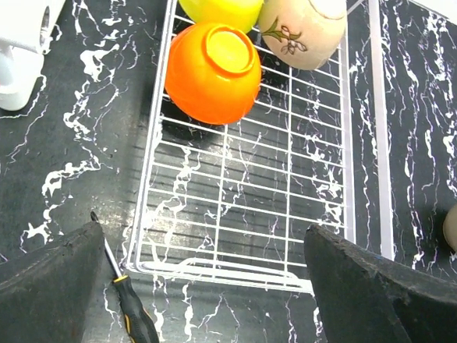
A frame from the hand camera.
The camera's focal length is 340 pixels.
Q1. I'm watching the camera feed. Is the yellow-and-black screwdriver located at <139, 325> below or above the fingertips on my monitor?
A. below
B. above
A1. A

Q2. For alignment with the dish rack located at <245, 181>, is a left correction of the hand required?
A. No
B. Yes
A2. A

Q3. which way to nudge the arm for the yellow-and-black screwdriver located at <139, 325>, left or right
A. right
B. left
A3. B

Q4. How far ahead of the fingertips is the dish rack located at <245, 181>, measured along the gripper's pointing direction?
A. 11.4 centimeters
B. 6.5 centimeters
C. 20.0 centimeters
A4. C

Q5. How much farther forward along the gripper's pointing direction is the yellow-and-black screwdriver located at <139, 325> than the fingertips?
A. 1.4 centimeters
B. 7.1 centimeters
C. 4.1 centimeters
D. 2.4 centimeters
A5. D

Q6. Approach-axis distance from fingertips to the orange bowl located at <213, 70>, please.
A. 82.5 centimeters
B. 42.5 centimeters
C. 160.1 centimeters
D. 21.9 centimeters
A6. D

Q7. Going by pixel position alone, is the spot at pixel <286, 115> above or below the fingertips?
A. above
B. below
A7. A

